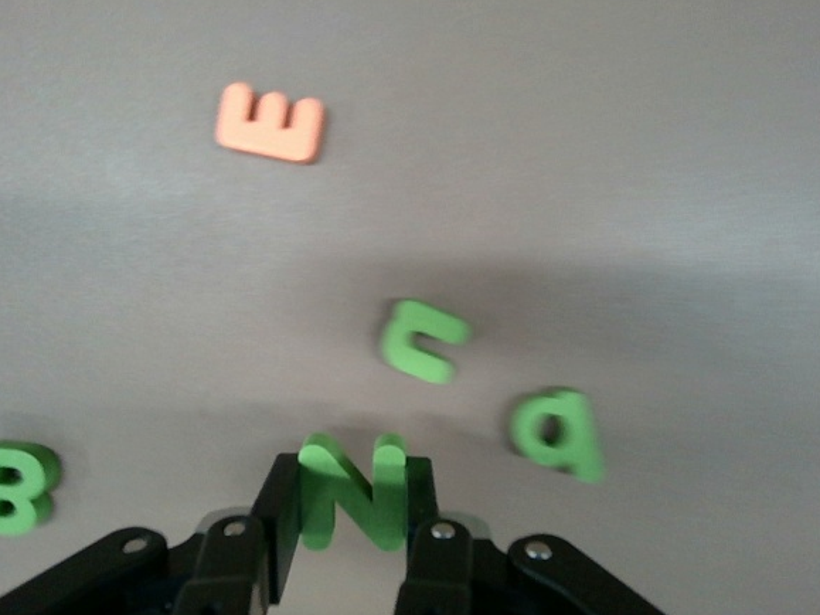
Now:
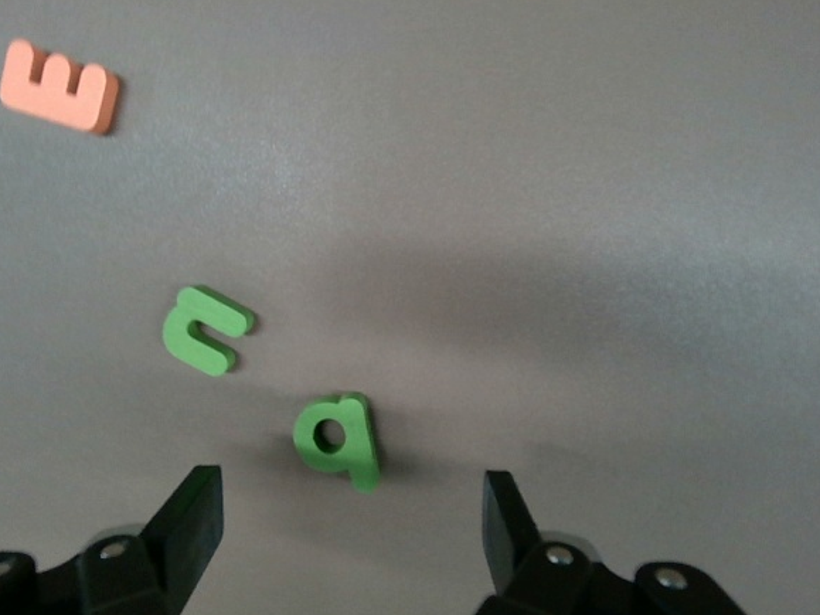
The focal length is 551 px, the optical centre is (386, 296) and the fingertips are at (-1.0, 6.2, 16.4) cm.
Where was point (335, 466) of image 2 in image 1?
[560, 458]
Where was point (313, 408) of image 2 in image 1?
[540, 406]
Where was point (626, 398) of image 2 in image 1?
out of view
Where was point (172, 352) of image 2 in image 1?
[395, 364]
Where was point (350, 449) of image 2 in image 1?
[579, 441]
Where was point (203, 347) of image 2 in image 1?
[425, 357]
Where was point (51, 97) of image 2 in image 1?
[265, 133]
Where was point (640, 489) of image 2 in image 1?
out of view
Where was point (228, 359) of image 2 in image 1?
[450, 366]
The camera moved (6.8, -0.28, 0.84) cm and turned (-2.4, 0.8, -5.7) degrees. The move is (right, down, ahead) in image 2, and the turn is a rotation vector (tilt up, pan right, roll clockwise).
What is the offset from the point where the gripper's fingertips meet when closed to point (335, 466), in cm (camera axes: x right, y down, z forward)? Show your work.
Same point in image 1: (560, 458)
Lens distortion: small
With the camera's turn undone = (560, 458) rotated by (2.4, -0.8, 5.7) degrees = (534, 448)
Parallax in x = 534 − 335 = 199 px
Pixels from centre = 534 − 386 = 148 px
Depth = (focal length × move right − pixels from centre × move ahead) ÷ parallax = (551 × 6.8 − 148 × 0.84) ÷ 199 = (3746.8 − 124.32) ÷ 199 = 3622.48 ÷ 199 = 18.2 cm
Right of the camera = (x − centre x) × depth ÷ focal length = (335 − 386) × 18.2 ÷ 551 = -1.7 cm
Down from the camera = (y − centre y) × depth ÷ focal length = (466 − 296) × 18.2 ÷ 551 = 5.6 cm
Offset = (right, down, depth) − fingertips = (-1.7, 5.6, 18.2) − (-1.0, 6.2, 16.4) = (-0.7, -0.6, 1.8) cm
If I closed now, would that point be between the fingertips? no
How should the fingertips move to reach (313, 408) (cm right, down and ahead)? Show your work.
Same point in image 1: (540, 406)
Lens distortion: small
With the camera's turn undone = (540, 406) rotated by (2.4, -0.8, 5.7) degrees = (520, 396)
Parallax in x = 520 − 313 = 207 px
Pixels from centre = 520 − 386 = 134 px
Depth = (focal length × move right − pixels from centre × move ahead) ÷ parallax = (551 × 6.8 − 134 × 0.84) ÷ 207 = (3746.8 − 112.56) ÷ 207 = 3634.24 ÷ 207 = 17.6 cm
Right of the camera = (x − centre x) × depth ÷ focal length = (313 − 386) × 17.6 ÷ 551 = -2.3 cm
Down from the camera = (y − centre y) × depth ÷ focal length = (408 − 296) × 17.6 ÷ 551 = 3.6 cm
Offset = (right, down, depth) − fingertips = (-2.3, 3.6, 17.6) − (-1.0, 6.2, 16.4) = (-1.3, -2.6, 1.2) cm
If I closed now, would that point be between the fingertips? no
